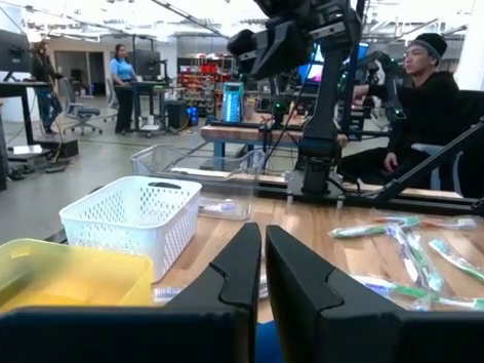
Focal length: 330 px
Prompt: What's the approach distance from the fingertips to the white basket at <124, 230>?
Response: About 28.0cm along the axis.

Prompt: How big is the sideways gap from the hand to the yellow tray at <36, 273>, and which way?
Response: That's 25.8cm to the left.

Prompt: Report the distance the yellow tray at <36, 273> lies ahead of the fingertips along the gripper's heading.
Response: Roughly 25.5cm ahead of the tips.

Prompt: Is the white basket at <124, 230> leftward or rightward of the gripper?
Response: Left, as far as I can tell.

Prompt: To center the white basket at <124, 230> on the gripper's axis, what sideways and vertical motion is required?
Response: Move the gripper 14.9cm to the left and 13.9cm down.

